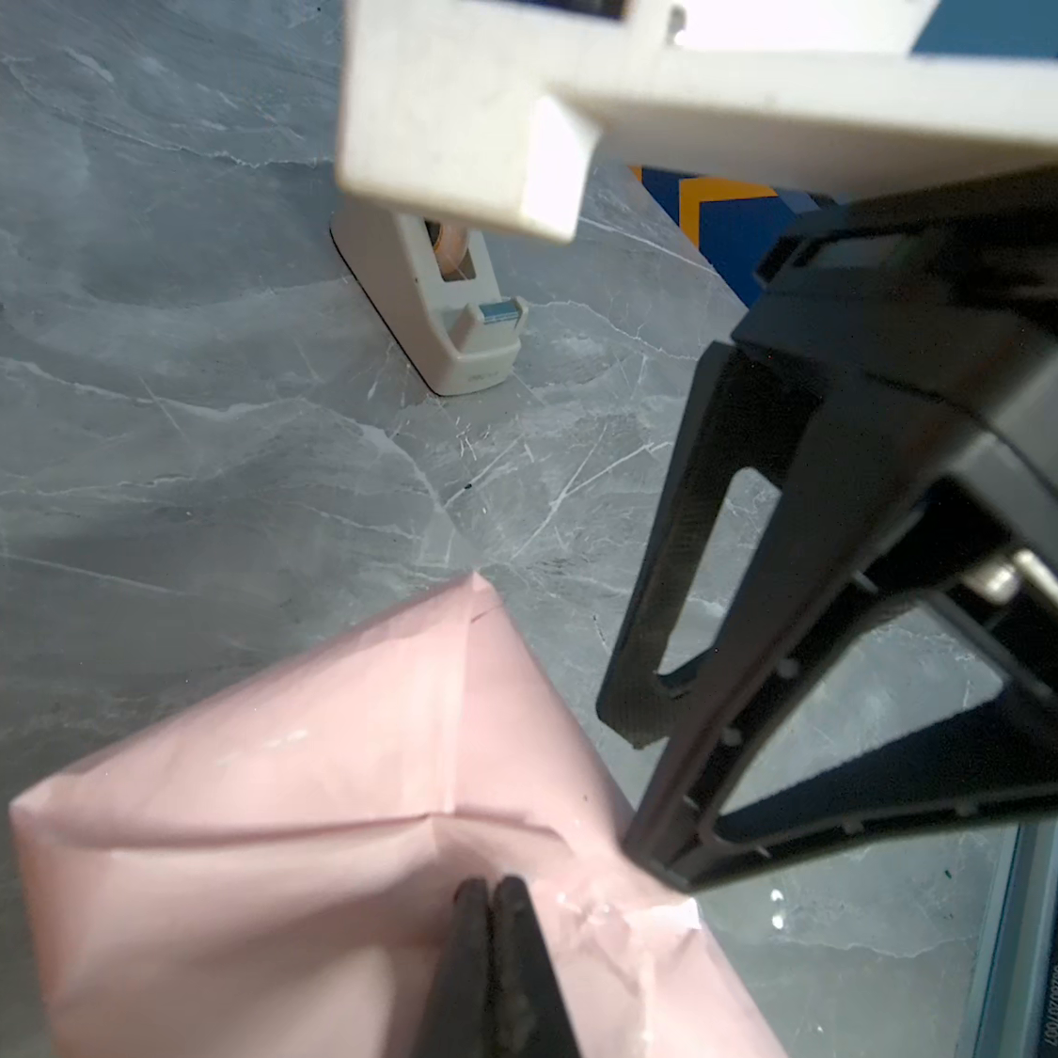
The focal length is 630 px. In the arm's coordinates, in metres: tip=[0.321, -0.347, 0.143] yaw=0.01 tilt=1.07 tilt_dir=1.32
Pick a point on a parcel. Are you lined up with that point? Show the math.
Parcel: pixel (297, 880)
Going straight down, the gripper lands at: (303, 947)
Gap right in the image ≈ -0.029 m
Gap up in the image ≈ 0.003 m
Image right, in the arm's axes = (cos(yaw), sin(yaw)) = (cos(0.01), sin(0.01)) = (1.000, 0.010)
Image up, in the arm's axes = (-sin(yaw), cos(yaw)) = (-0.010, 1.000)
Move = gap right × image right + gap up × image up = -0.029 × (1.000, 0.010) + 0.003 × (-0.010, 1.000) = (-0.029, 0.003) m
Goal = tip + move = (0.321, -0.347) + (-0.029, 0.003) = (0.292, -0.344) m
Distance to move = √((-0.029)² + 0.003²) = 0.029 m
Lined up (within 0.02 m)? 0.029 ≥ 0.02, so no
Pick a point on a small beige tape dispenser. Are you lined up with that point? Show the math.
Small beige tape dispenser: pixel (446, 294)
Going straight down, the gripper lands at: (303, 947)
Gap right in the image ≈ 0.023 m
Gap up in the image ≈ 0.259 m
Image right, in the arm's axes = (cos(yaw), sin(yaw)) = (cos(0.01), sin(0.01)) = (1.000, 0.010)
Image up, in the arm's axes = (-sin(yaw), cos(yaw)) = (-0.010, 1.000)
Move = gap right × image right + gap up × image up = 0.023 × (1.000, 0.010) + 0.259 × (-0.010, 1.000) = (0.020, 0.259) m
Goal = tip + move = (0.321, -0.347) + (0.020, 0.259) = (0.341, -0.088) m
Distance to move = √(0.020² + 0.259²) = 0.260 m
Lined up (within 0.02 m)? 0.260 ≥ 0.02, so no
